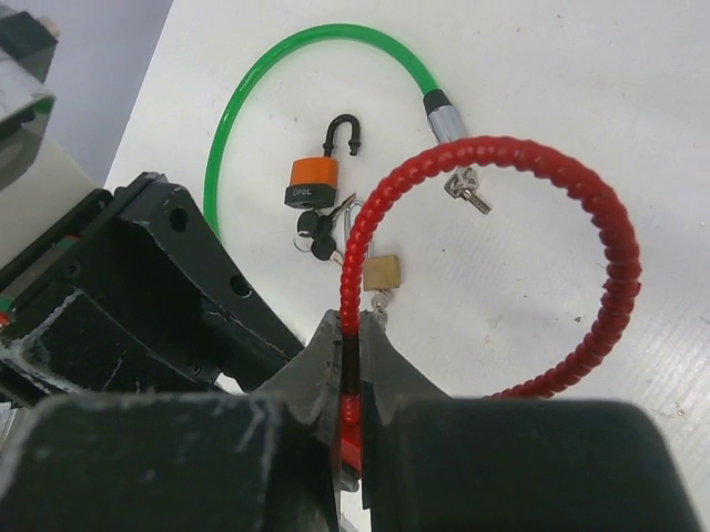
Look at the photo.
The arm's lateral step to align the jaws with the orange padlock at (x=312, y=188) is 1.5 inches left.
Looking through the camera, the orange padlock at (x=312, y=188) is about 14.5 inches away.
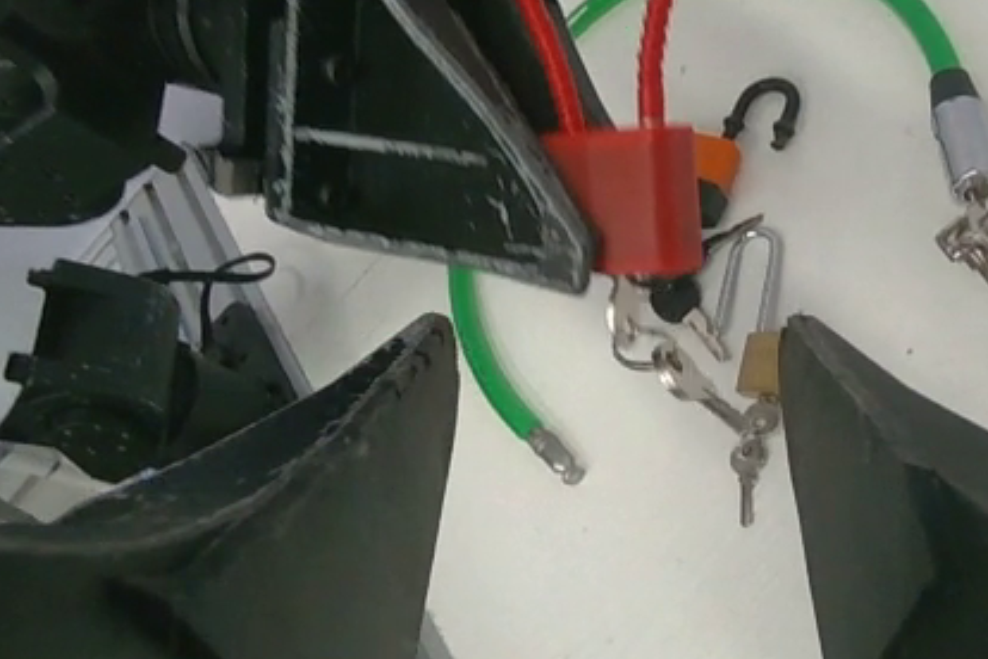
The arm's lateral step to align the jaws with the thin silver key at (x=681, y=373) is 0.9 inches right.
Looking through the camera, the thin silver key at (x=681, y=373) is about 15.6 inches away.
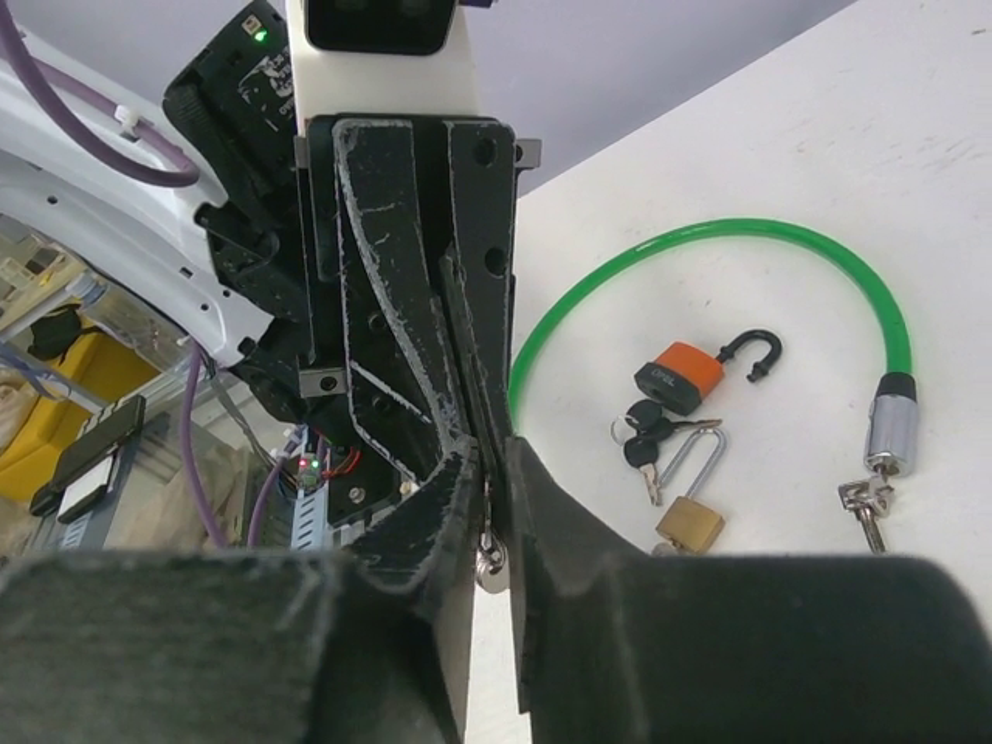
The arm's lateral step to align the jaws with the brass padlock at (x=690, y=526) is 4.4 inches right.
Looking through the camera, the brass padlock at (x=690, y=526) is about 13.5 inches away.
